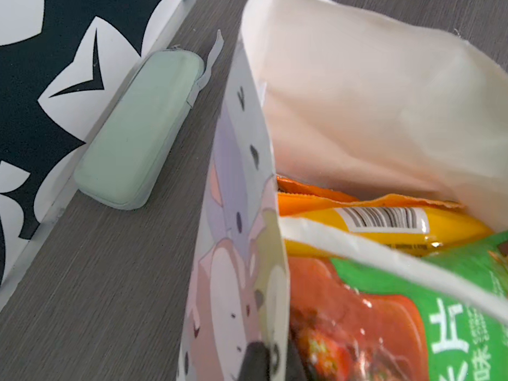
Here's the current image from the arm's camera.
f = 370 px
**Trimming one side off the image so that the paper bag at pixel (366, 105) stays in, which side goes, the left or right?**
left

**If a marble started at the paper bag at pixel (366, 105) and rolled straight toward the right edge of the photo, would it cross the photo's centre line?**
no

